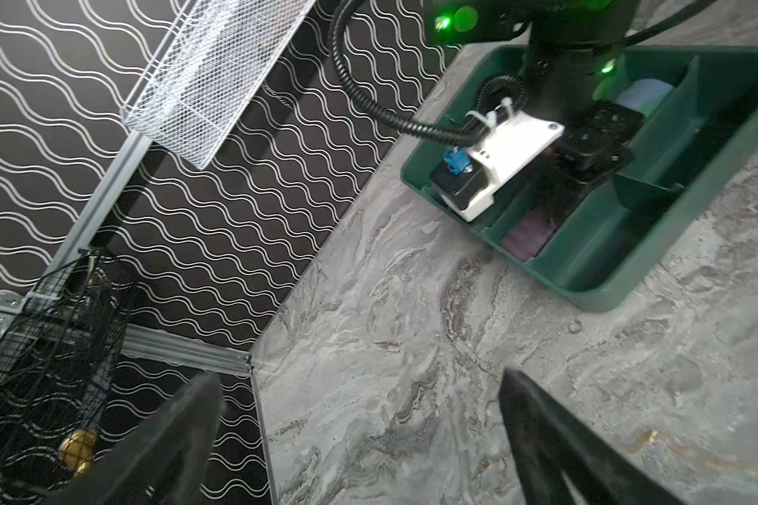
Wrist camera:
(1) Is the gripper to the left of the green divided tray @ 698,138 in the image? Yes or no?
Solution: yes
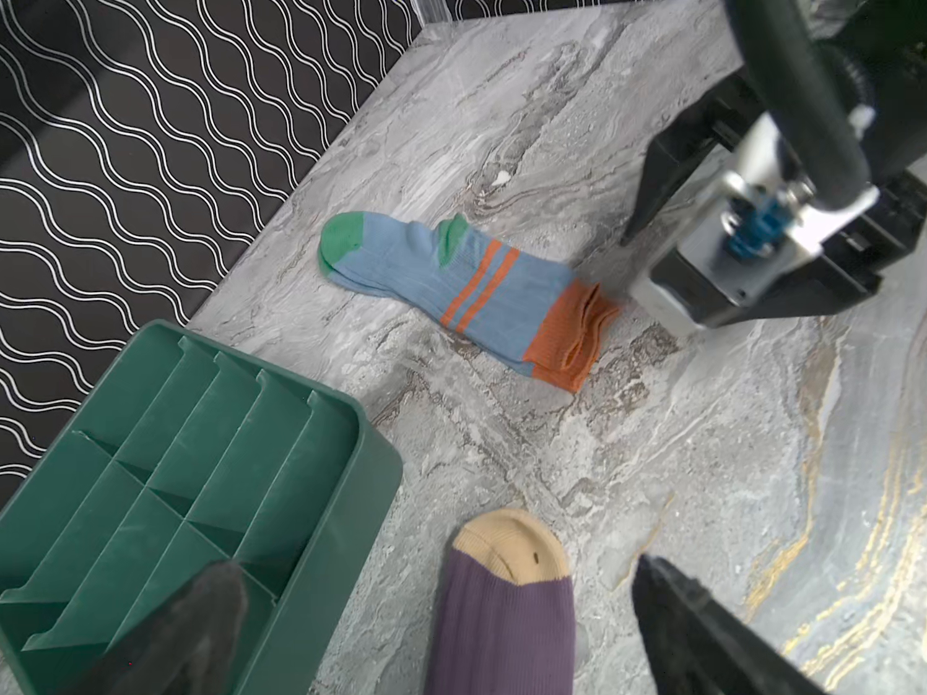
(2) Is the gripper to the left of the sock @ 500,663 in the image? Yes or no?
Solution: yes
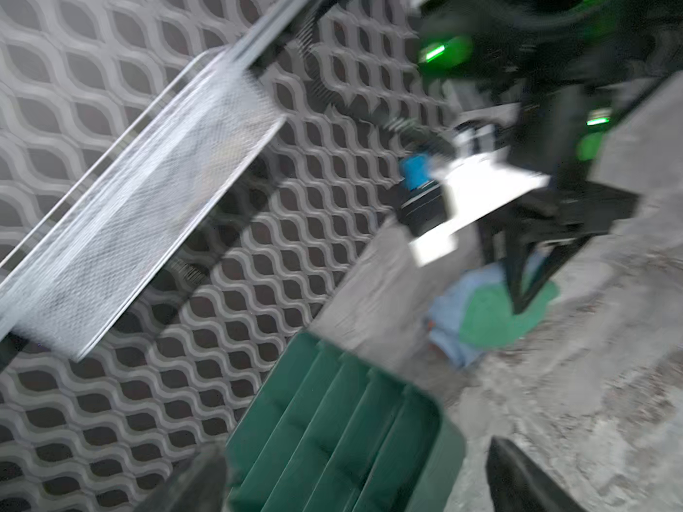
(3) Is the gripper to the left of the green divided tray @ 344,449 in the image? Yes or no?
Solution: no
